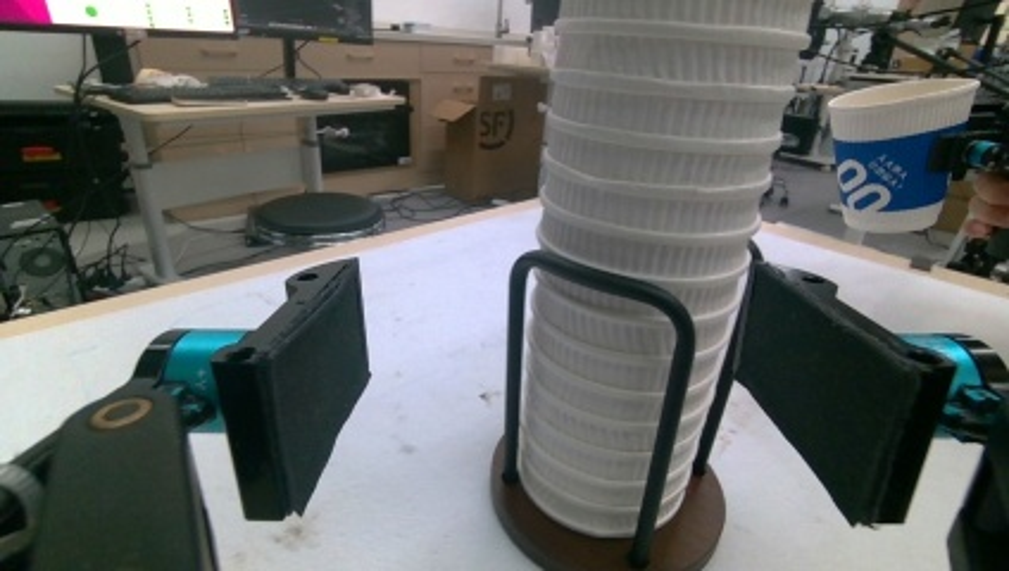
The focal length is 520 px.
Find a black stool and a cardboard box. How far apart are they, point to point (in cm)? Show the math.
Black stool: pixel (312, 220), depth ≈ 119.9 cm
Cardboard box: pixel (491, 124), depth ≈ 265.1 cm
Offset in the image plane ≈ 77.0 cm
Depth offset = 265.1 − 119.9 = 145.2 cm
Total distance = √(offset in the image plane² + depth offset²) = √(77.0² + 145.2²) = 164.4 cm
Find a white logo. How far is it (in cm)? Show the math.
Location: (855, 193)
Edges: (839, 170), (881, 209)
Apparent span = √((881 − 839)² + (209 − 170)²) = 57 px
Physical span ≈ 4.0 cm
Depth = focal length × physical span ÷ apparent span = 520 × 4.0 ÷ 57 = 36.5 cm
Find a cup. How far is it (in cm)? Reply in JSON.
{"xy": [891, 120], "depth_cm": 34.2}
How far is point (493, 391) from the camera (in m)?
0.31
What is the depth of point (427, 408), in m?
0.29
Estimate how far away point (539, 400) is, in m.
0.20
